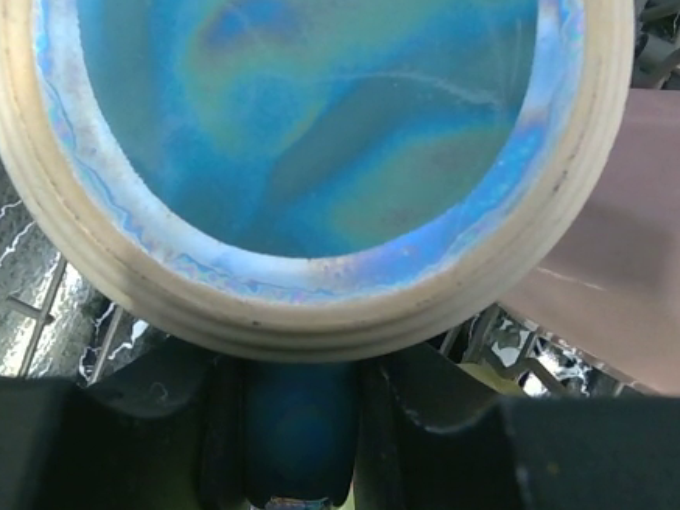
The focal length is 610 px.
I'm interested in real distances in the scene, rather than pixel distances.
- Next, the distance between point (x=237, y=431) and point (x=391, y=314).
- 2.8 cm
- Please estimate how far point (x=325, y=128) lies from point (x=560, y=5).
- 3.3 cm
- Give the depth of point (x=235, y=136) relative to the camera.
- 8.0 cm
